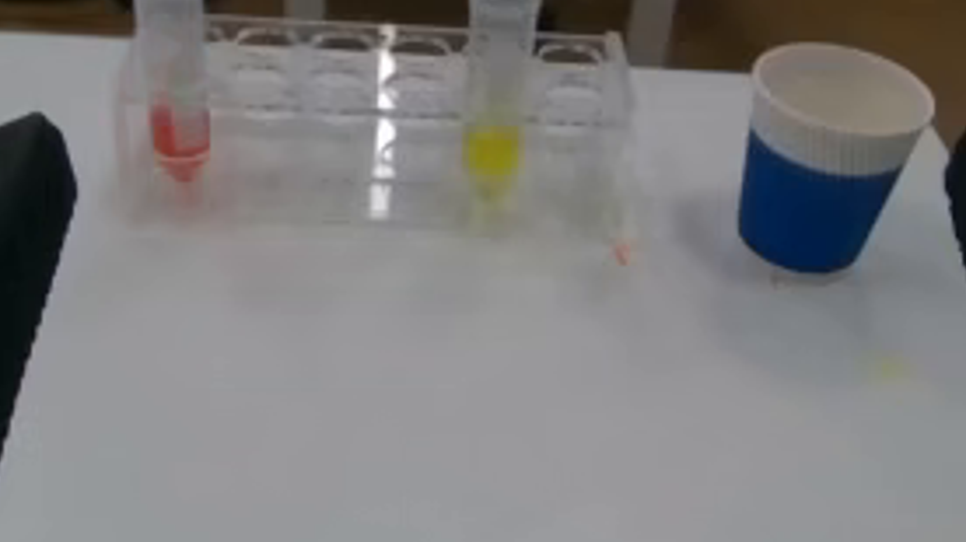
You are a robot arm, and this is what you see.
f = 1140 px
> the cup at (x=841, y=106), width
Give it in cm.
6.5 cm
